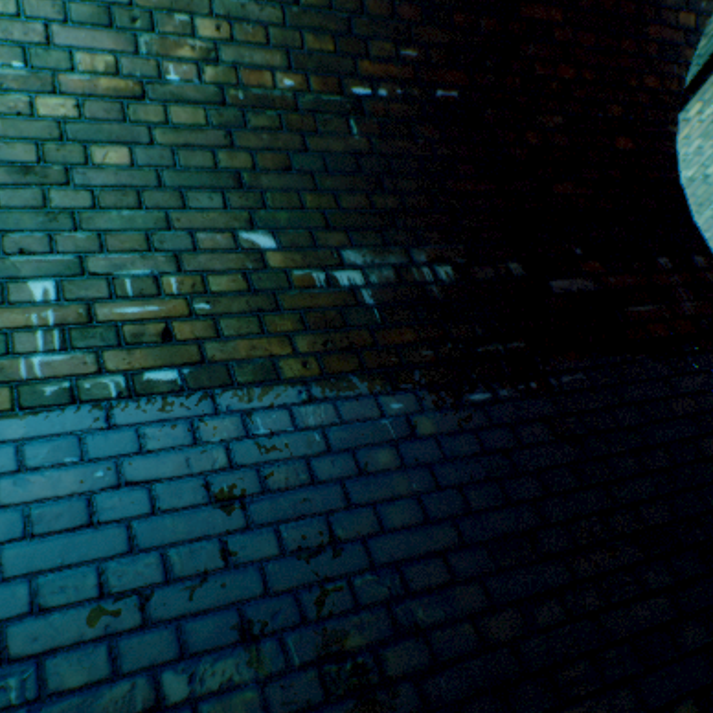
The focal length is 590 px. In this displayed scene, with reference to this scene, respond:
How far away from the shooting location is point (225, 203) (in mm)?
2215

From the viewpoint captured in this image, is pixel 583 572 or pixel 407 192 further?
pixel 407 192

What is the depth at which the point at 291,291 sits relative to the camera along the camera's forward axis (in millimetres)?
2127

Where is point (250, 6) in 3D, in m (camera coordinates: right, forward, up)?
(-0.45, 2.50, 1.42)

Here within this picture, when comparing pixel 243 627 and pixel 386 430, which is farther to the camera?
pixel 386 430

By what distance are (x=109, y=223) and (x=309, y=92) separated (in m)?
1.09

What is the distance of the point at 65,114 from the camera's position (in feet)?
6.79

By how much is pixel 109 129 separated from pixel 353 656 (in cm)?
195

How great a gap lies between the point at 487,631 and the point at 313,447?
0.71 m

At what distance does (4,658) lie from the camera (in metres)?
1.17

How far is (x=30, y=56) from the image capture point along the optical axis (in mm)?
2064

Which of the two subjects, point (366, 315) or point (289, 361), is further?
point (366, 315)

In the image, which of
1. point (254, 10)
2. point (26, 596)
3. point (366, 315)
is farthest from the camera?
point (254, 10)

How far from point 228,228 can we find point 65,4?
3.29ft

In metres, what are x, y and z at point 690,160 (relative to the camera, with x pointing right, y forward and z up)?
(3.04, 5.97, 1.77)

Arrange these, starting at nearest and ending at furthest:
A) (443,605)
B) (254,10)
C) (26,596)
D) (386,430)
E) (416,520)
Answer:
(26,596) → (443,605) → (416,520) → (386,430) → (254,10)

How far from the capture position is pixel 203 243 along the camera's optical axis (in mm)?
2087

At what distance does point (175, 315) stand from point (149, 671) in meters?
1.07

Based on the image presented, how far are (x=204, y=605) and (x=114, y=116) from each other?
1757 mm

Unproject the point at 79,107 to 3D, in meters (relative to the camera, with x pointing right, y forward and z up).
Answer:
(-1.01, 2.10, 0.89)

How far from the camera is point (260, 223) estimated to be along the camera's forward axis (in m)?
2.24

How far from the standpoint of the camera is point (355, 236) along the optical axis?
2.40 m

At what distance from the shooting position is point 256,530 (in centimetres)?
156
